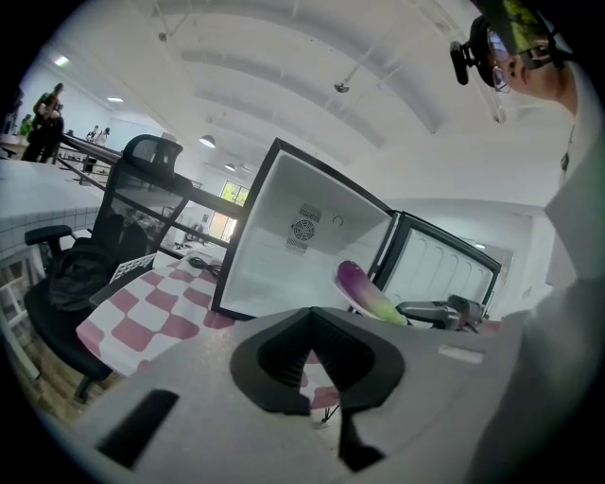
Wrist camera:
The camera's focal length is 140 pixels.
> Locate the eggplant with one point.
(x=364, y=291)
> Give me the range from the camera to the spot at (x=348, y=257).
I'd estimate 557 mm.
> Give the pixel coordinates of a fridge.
(x=303, y=247)
